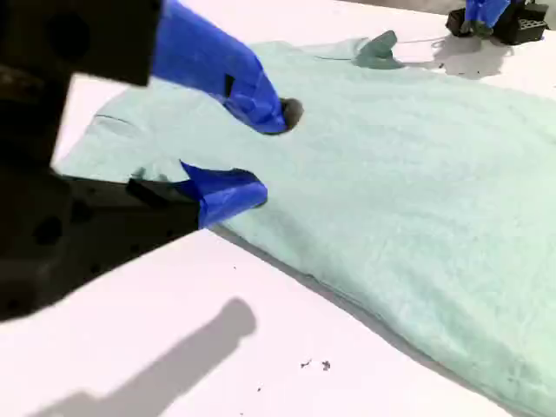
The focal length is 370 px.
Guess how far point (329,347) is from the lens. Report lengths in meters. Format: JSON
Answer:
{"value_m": 0.14}
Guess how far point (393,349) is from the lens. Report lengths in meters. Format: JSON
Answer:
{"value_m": 0.14}
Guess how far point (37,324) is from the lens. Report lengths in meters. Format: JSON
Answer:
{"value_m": 0.14}
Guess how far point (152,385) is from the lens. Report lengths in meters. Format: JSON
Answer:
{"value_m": 0.13}
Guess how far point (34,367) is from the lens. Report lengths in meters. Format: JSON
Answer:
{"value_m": 0.13}
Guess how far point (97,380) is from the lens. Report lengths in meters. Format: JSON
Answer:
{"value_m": 0.13}
